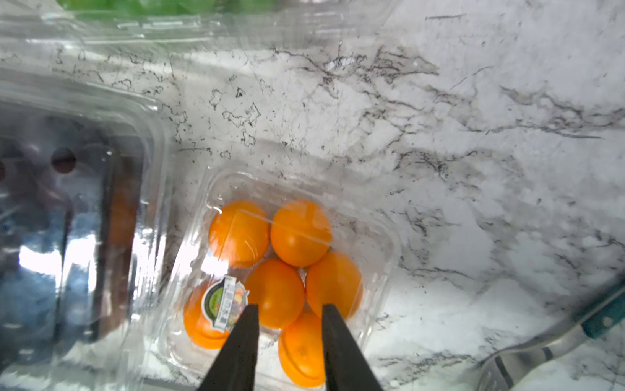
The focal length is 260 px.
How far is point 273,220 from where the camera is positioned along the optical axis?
14.1cm

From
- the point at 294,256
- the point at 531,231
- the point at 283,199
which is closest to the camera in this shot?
the point at 294,256

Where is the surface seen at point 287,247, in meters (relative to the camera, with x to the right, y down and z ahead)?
(-0.014, 0.025, 0.137)

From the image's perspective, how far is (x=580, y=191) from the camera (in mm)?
184

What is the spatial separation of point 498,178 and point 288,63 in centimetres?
15.0

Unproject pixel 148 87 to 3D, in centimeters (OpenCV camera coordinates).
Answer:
(-9.9, -6.0, 14.2)

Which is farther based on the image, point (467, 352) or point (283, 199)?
point (467, 352)

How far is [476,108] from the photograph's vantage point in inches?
6.63

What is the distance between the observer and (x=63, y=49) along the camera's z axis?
134 millimetres

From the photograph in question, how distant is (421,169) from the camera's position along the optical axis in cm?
16.9

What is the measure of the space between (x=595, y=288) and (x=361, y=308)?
158 millimetres

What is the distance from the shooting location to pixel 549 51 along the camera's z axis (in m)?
0.170

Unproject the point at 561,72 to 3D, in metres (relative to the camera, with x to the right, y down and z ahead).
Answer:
(0.158, -0.074, 0.173)

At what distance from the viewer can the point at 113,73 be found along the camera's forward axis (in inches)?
5.47

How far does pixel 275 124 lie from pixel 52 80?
0.443 ft

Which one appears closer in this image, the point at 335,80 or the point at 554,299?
the point at 335,80

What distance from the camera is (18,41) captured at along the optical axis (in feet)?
0.426

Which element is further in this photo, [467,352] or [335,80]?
[467,352]

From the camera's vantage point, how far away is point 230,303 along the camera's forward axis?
0.129 meters

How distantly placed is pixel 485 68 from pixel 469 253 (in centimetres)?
11.0

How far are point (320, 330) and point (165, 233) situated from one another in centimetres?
10.4

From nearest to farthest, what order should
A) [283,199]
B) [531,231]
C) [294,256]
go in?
[294,256] < [283,199] < [531,231]

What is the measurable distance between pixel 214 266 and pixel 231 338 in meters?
0.068
